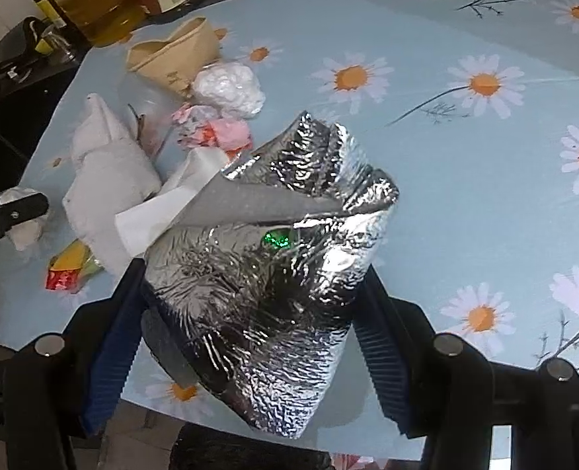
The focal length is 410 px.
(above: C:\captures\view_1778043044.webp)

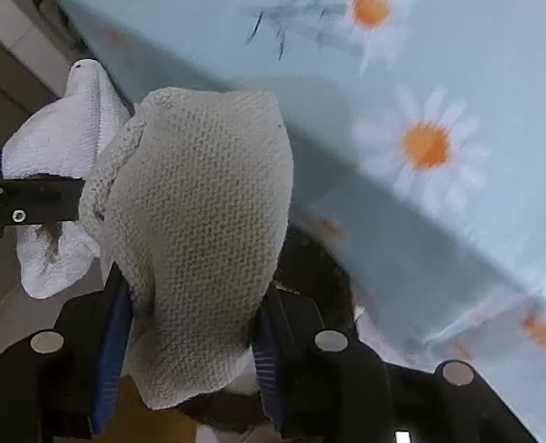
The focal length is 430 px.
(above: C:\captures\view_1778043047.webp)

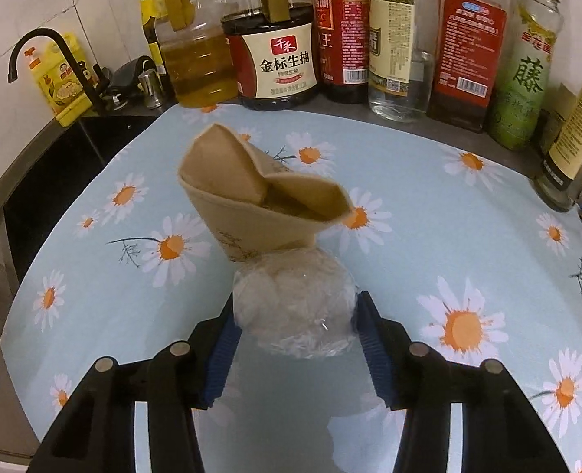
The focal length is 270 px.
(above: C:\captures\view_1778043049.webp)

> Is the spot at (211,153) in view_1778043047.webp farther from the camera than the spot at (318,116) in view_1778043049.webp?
No.
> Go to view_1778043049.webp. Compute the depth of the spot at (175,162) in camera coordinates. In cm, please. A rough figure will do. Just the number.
25
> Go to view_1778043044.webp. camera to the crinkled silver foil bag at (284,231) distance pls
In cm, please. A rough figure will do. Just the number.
11
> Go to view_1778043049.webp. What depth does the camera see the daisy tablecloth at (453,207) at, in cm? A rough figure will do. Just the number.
17
